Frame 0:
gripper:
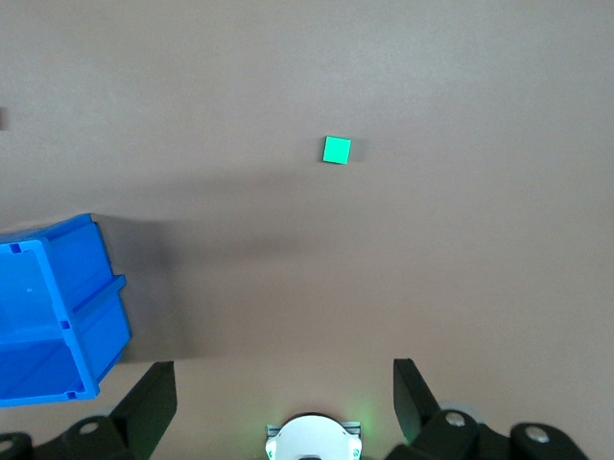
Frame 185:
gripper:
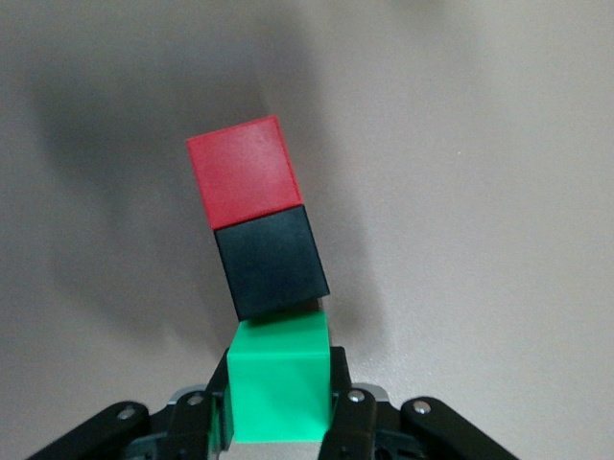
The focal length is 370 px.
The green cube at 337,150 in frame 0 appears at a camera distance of 53.8cm.
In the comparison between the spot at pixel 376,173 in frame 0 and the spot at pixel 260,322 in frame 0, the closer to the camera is the spot at pixel 376,173 in frame 0.
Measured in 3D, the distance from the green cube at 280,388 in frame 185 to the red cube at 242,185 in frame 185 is 6.8cm.
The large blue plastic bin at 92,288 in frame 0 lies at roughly 58.1cm from the camera.
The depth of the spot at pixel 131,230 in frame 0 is 62.0cm.
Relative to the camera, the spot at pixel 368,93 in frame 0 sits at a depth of 53.8cm.
